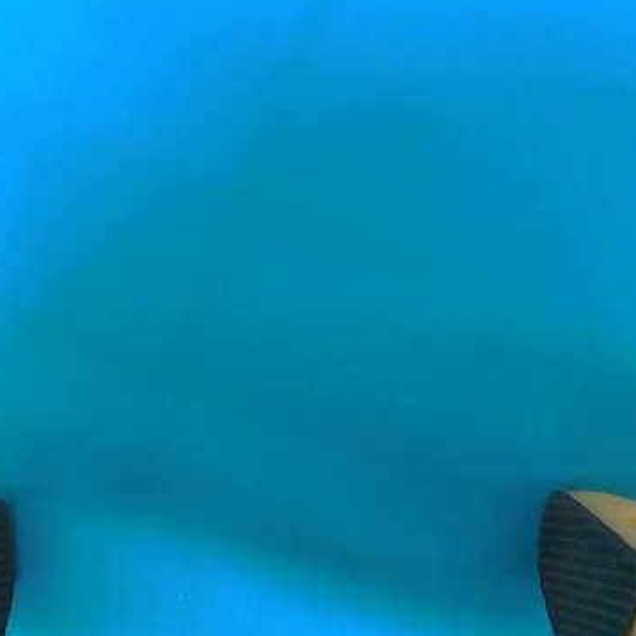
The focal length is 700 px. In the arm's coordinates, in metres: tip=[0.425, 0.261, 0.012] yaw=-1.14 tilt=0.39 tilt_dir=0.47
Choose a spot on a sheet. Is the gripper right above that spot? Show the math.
Sheet: pixel (262, 160)
Spot straight below the gripper: (276, 533)
Error right in the picture ≈ -0.001 m
Error up in the picture ≈ 0.049 m
Picture right, in the arm's axes = (cos(yaw), sin(yaw)) = (cos(-1.14), sin(-1.14)) = (0.418, -0.909)
Picture up, in the arm's axes = (-sin(yaw), cos(yaw)) = (0.909, 0.418)
Move = error right · picture right + error up · picture up = -0.001 · (0.418, -0.909) + 0.049 · (0.909, 0.418) = (0.044, 0.021) m
Target = tip + move = (0.425, 0.261) + (0.044, 0.021) = (0.469, 0.282) m
Distance to move = √(0.044² + 0.021²) = 0.049 m
Lined up (within 0.02 m)? 0.049 ≥ 0.02, so no
